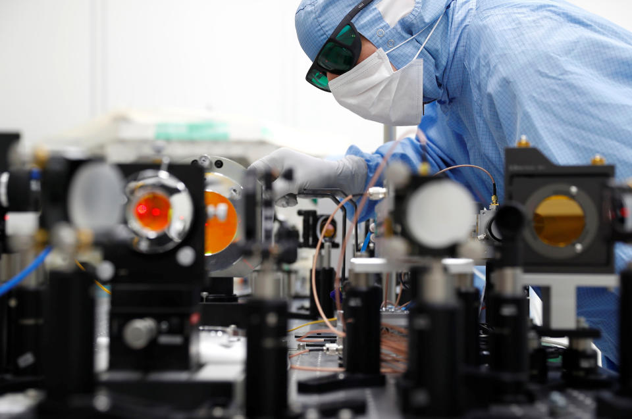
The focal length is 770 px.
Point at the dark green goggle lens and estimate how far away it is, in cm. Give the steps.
Pixel: (336, 58)
Opposite edges: (318, 54), (355, 63)
Span in the image = sqrt((355 - 318)^2 + (63 - 54)^2) = 38 px
True span ≈ 5.2 cm
Distance from the camera = focal length * true span / span in the image = 770 * 5.2 / 38 = 105.4 cm
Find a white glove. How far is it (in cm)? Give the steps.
Pixel: (310, 174)
Opposite edges: (248, 169), (365, 175)
Span in the image = sqrt((365 - 248)^2 + (175 - 169)^2) = 117 px
True span ≈ 18.2 cm
Distance from the camera = focal length * true span / span in the image = 770 * 18.2 / 117 = 119.8 cm
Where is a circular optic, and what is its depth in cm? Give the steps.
Pixel: (157, 210)
Opposite edges: (153, 170), (162, 252)
Span in the image = sqrt((162 - 153)^2 + (252 - 170)^2) = 82 px
True span ≈ 7.6 cm
Distance from the camera = focal length * true span / span in the image = 770 * 7.6 / 82 = 71.4 cm
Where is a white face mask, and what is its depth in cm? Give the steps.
Pixel: (384, 88)
Opposite edges: (336, 98), (422, 79)
Span in the image = sqrt((422 - 336)^2 + (98 - 79)^2) = 88 px
True span ≈ 12.6 cm
Distance from the camera = focal length * true span / span in the image = 770 * 12.6 / 88 = 110.2 cm
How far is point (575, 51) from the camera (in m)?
0.916
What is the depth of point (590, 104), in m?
0.881
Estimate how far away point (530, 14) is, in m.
0.970
